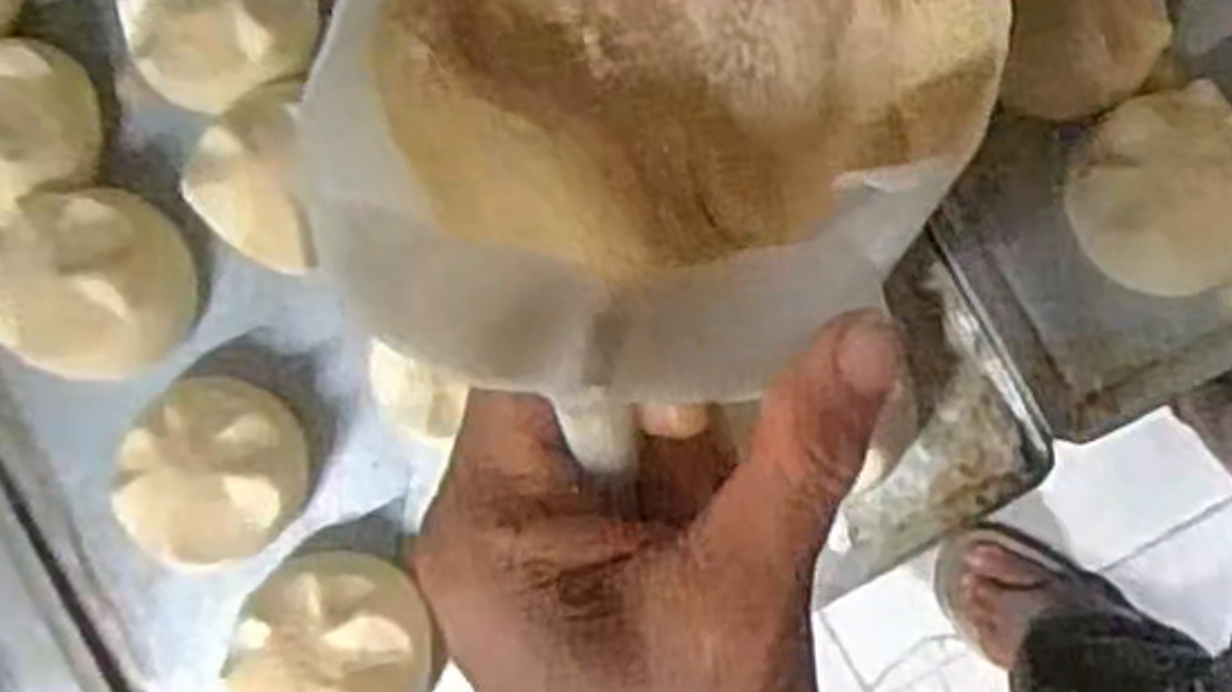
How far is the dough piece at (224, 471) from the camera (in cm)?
48.3
